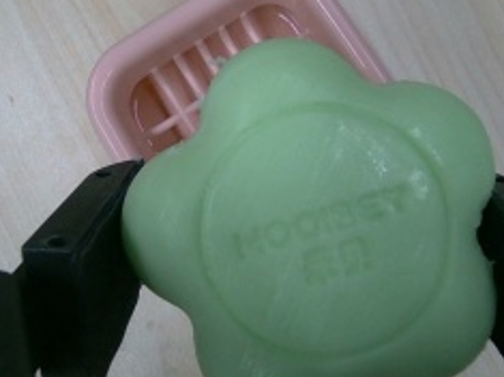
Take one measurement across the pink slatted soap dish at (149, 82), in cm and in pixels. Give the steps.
Actual size ~ 8.2 cm
Edge pixels: (88, 96), (342, 12)
Size in the image = sqrt((342 - 88)**2 + (96 - 12)**2) = 268 px
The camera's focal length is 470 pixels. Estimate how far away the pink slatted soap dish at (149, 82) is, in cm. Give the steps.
Depth = focal length * actual size / size in the image = 470 * 8.2 / 268 = 14.4 cm
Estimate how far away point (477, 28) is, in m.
0.176
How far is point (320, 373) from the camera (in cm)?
6.9
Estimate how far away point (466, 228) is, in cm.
7.3
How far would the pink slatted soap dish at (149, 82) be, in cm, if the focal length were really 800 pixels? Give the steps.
Depth = focal length * actual size / size in the image = 800 * 8.2 / 268 = 24.5 cm
